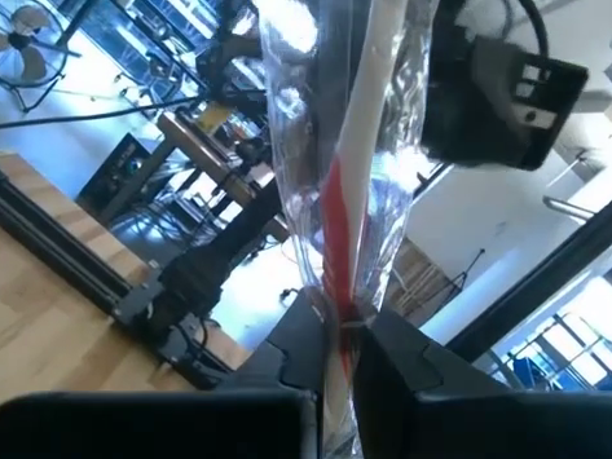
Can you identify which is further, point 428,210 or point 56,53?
point 428,210

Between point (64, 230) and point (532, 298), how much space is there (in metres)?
0.721

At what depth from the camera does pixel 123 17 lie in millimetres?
3838

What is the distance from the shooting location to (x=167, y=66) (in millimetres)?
3950

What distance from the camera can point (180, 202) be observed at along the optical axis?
2.827 meters

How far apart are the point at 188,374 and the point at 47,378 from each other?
0.212 meters

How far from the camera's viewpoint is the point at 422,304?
4709 millimetres

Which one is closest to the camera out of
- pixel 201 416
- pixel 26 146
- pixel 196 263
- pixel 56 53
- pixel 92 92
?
pixel 201 416

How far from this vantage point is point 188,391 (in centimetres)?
61.4

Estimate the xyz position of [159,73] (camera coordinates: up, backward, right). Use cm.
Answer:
(148.6, -396.1, -138.9)

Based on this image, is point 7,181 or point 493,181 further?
point 493,181

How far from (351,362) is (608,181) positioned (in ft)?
15.365

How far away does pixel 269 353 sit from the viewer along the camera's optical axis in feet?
0.224

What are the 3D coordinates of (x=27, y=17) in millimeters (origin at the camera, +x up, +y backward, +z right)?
(1373, -2677, -1800)

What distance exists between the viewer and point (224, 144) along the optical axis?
2.000m

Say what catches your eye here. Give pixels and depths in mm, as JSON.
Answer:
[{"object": "wrapped toothbrush", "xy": [337, 320], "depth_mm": 84}]

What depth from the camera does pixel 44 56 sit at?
9.098ft

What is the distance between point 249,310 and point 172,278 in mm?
2508
